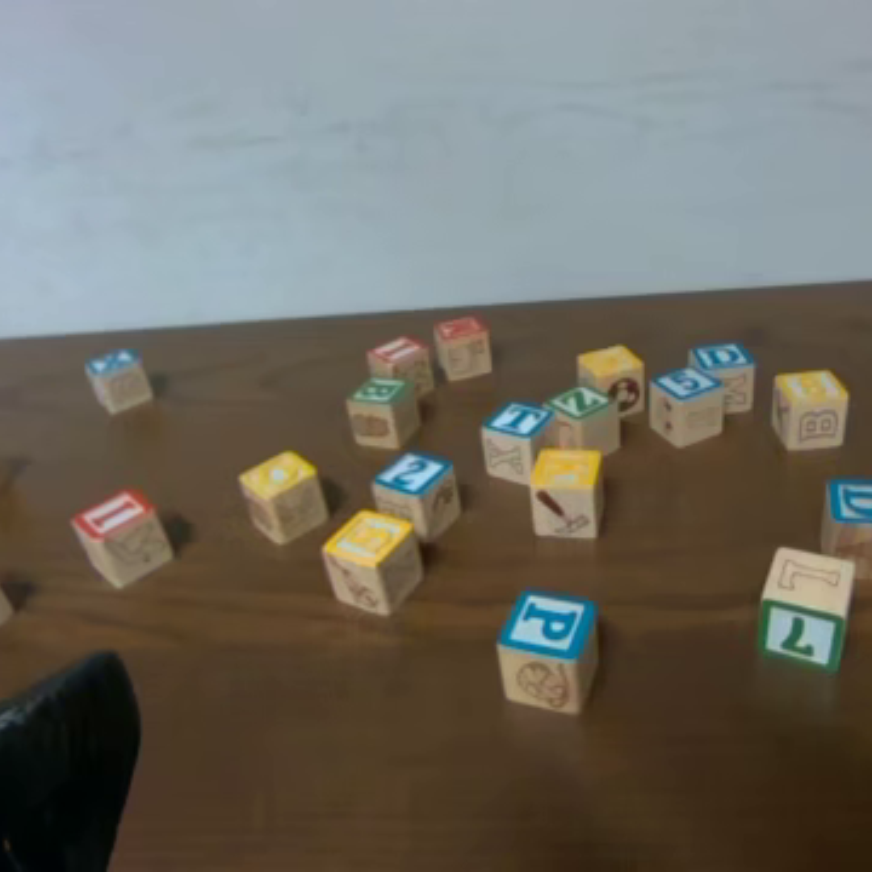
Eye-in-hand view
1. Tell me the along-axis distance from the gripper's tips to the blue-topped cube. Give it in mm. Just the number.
149
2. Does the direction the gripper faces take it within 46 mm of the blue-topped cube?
no
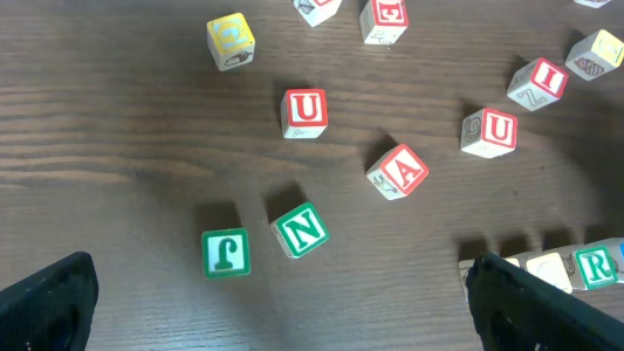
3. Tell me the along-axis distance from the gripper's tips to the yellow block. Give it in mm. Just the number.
228
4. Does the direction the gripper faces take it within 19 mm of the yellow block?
no
